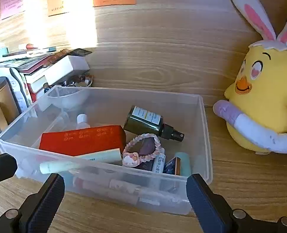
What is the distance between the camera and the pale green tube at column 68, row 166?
16.9 centimetres.
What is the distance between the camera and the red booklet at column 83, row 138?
25.0 centimetres.
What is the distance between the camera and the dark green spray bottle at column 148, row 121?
26.6 centimetres.
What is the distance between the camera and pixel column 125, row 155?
21.3 centimetres.
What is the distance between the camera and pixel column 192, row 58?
34.0 centimetres.
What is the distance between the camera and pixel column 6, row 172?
9.5 centimetres.
